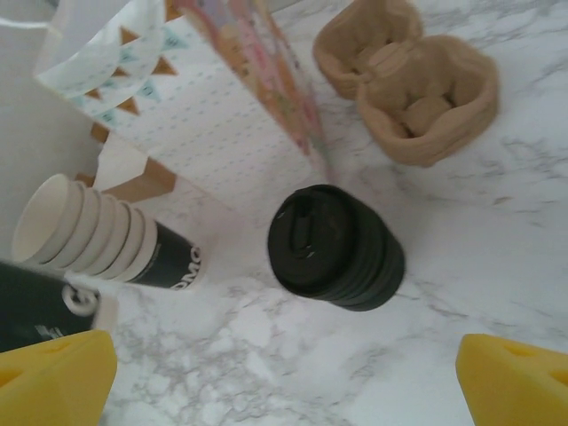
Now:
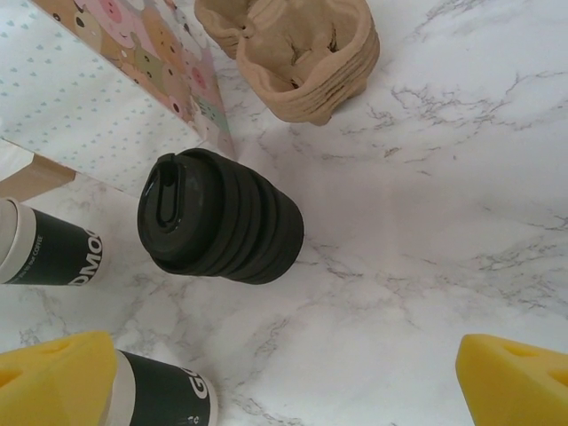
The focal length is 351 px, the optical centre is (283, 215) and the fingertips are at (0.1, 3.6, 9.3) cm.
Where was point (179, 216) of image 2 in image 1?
[312, 245]
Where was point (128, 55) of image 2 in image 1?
[270, 97]
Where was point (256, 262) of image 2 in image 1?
[368, 292]
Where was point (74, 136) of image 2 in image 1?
[212, 162]
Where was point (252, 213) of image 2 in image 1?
[376, 249]
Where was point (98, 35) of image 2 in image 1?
[255, 81]
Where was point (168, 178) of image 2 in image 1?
[302, 210]
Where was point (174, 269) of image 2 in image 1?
[302, 292]
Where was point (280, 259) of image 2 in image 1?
[385, 291]
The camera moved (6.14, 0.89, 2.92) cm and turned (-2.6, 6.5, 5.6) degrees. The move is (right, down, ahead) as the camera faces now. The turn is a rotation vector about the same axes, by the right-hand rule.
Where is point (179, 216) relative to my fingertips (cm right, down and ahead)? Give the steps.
Match in image 1: (312, 245)
Lens distortion: small
Without the rotation = (312, 245) rotated by (2.6, -6.5, -5.6) degrees = (274, 228)
Parallax in x = 274 - 179 = 95 px
Pixels from centre = 274 - 283 = -9 px
Depth = (focal length · move right - pixels from centre · move ahead) / parallax = (351 · 6.14 - (-9) · 2.92) / 95 = (2155.14 - (-26.28)) / 95 = 2181.42 / 95 = 23.0 cm
Right of the camera = (x - centre x) · depth / focal length = (179 - 283) · 23.0 / 351 = -6.8 cm
Down from the camera = (y - centre y) · depth / focal length = (216 - 215) · 23.0 / 351 = 0.1 cm
From the fingertips = (right, down, depth) - fingertips = (-6.8, 0.1, 23.0) - (0.1, 3.6, 9.3) = (-6.9, -3.5, 13.7) cm
Between the fingers? no
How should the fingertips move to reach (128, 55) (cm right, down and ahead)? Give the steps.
Match in image 1: (270, 97)
Lens distortion: small
Without the rotation = (270, 97) rotated by (2.6, -6.5, -5.6) degrees = (217, 81)
Parallax in x = 217 - 128 = 89 px
Pixels from centre = 217 - 283 = -66 px
Depth = (focal length · move right - pixels from centre · move ahead) / parallax = (351 · 6.14 - (-66) · 2.92) / 89 = (2155.14 - (-192.72)) / 89 = 2347.86 / 89 = 26.4 cm
Right of the camera ≈ -11.9 cm
Down from the camera ≈ -12.2 cm
From the fingertips = (right, down, depth) - fingertips = (-11.9, -12.2, 26.4) - (0.1, 3.6, 9.3) = (-12.0, -15.8, 17.1) cm
Between the fingers? no
